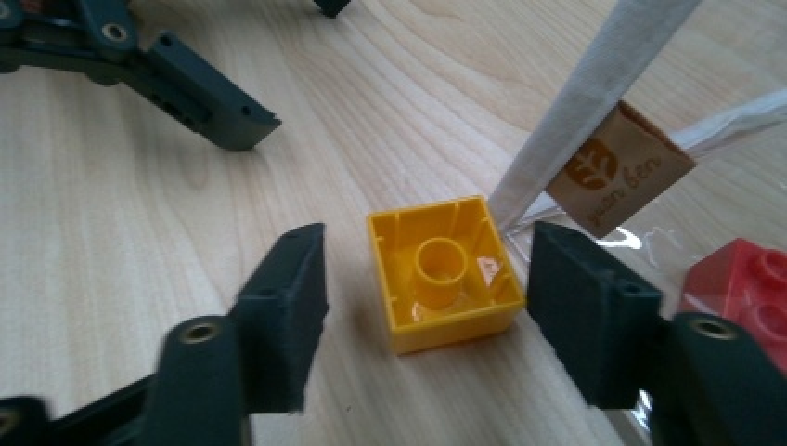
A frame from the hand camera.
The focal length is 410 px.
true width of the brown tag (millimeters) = 18
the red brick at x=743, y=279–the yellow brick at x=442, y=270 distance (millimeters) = 74
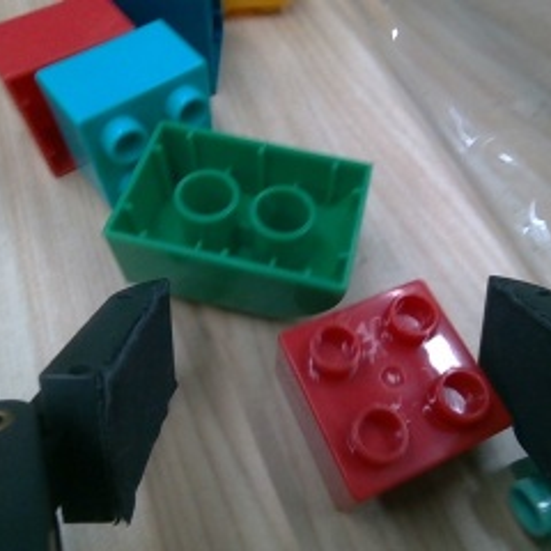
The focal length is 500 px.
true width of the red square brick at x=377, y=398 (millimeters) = 30
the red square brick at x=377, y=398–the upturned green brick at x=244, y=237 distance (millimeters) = 43
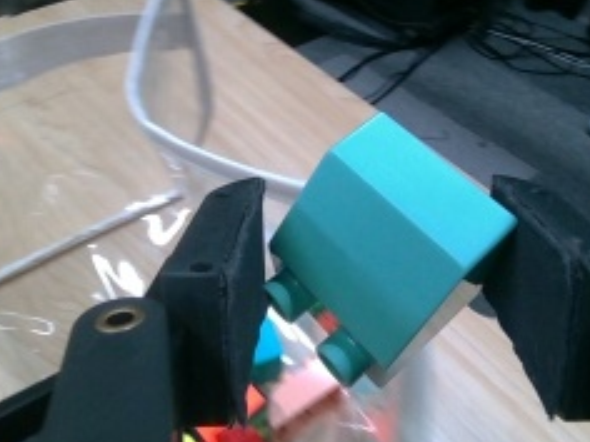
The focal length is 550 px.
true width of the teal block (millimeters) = 29
